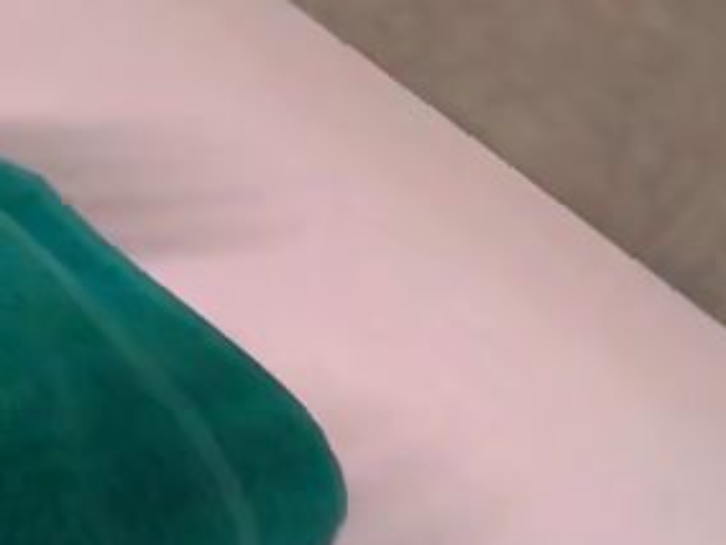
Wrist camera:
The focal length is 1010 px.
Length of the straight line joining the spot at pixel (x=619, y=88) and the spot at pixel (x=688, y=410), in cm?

Roughly 26 cm.

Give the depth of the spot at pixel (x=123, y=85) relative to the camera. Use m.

0.52 m or so.

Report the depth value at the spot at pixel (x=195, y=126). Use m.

Depth: 0.53 m.

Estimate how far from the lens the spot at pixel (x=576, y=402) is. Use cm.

It's 48 cm away.

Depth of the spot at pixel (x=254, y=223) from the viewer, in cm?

Its depth is about 47 cm.

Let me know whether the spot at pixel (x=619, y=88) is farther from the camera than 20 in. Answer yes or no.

Yes.

